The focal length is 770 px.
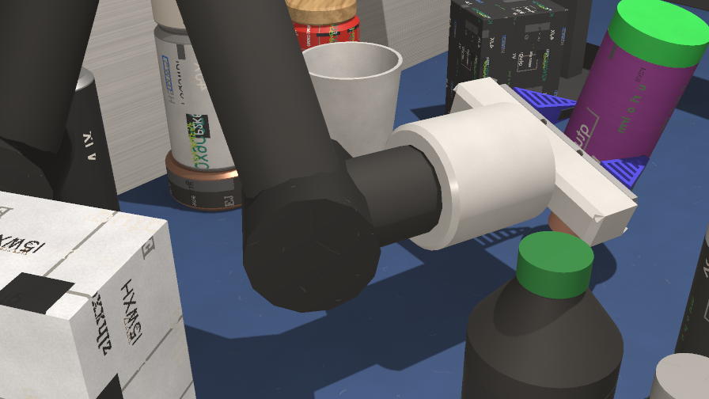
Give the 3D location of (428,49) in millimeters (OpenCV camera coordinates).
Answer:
(135, -273, 1396)

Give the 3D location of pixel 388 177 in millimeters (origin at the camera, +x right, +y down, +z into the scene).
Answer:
(18, -11, 401)

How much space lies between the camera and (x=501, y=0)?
693 mm

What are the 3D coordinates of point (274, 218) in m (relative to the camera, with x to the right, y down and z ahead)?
(-0.037, 0.009, 0.358)

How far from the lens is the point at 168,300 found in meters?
0.296

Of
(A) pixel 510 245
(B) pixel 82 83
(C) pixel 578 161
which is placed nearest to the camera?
(C) pixel 578 161

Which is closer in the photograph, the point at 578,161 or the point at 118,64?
the point at 578,161

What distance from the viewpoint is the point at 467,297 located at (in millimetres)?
520

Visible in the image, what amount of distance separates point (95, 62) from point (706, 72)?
70.3cm

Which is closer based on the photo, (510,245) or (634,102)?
(634,102)

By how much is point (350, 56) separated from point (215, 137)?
0.135 m

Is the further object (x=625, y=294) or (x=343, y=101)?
(x=343, y=101)

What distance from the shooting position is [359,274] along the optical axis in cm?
38.1

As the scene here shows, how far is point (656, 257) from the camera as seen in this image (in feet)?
1.827

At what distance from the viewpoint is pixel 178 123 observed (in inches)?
23.09

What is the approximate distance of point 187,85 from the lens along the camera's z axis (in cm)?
56.5

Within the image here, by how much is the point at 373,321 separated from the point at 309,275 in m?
0.133

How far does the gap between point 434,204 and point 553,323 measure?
0.392ft

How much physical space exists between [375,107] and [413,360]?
20.5 centimetres

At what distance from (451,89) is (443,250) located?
218 millimetres

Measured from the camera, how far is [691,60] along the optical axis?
1.471 ft

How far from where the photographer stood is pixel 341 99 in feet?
1.880

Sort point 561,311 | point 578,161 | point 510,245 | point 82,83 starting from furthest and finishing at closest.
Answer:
point 510,245 > point 82,83 > point 578,161 > point 561,311
